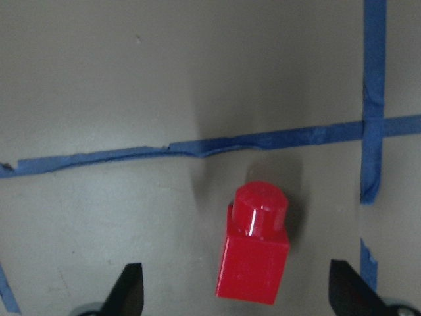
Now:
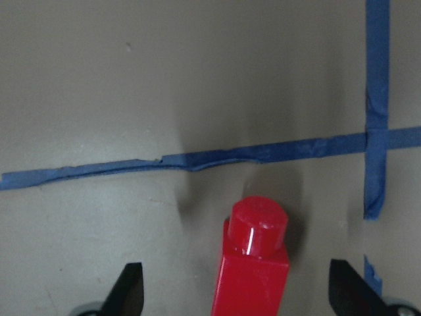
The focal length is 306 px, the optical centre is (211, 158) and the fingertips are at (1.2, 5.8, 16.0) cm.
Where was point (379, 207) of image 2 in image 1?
[375, 193]
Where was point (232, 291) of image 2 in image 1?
[235, 270]
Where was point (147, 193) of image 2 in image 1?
[155, 179]
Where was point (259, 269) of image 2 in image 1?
[261, 249]
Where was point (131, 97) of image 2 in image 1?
[140, 87]
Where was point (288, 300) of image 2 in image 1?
[288, 280]
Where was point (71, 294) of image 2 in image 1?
[82, 275]
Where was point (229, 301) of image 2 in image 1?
[233, 279]
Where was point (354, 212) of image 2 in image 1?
[351, 197]
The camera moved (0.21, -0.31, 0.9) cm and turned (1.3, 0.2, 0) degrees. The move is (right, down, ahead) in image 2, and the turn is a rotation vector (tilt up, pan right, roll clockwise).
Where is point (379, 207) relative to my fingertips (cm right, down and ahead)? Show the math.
Match in image 1: (375, 193)
Lens distortion: small
Without the rotation = (375, 193) rotated by (-1.3, -0.2, 0) degrees = (374, 200)
Shift in y = 200 - 207 = -7 px, too small to triangulate
Estimated depth ~ 16.2 cm
Right of the camera = (x - centre x) * depth / focal length = (379 - 211) * 16.2 / 306 = 8.9 cm
Down from the camera = (y - centre y) * depth / focal length = (207 - 158) * 16.2 / 306 = 2.6 cm
Offset = (right, down, depth) - fingertips = (8.9, 2.6, 16.2) - (1.2, 5.8, 16.0) = (7.7, -3.2, 0.2) cm
Between the fingers? no
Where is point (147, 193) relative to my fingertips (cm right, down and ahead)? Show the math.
Match in image 1: (155, 179)
Lens distortion: small
Without the rotation = (155, 179) rotated by (-1.3, -0.2, 0) degrees = (154, 186)
Shift in x = 154 - 147 = 7 px, too small to triangulate
Estimated depth ~ 16.8 cm
Right of the camera = (x - centre x) * depth / focal length = (147 - 211) * 16.8 / 306 = -3.5 cm
Down from the camera = (y - centre y) * depth / focal length = (193 - 158) * 16.8 / 306 = 1.9 cm
Offset = (right, down, depth) - fingertips = (-3.5, 1.9, 16.8) - (1.2, 5.8, 16.0) = (-4.7, -3.9, 0.8) cm
Between the fingers? no
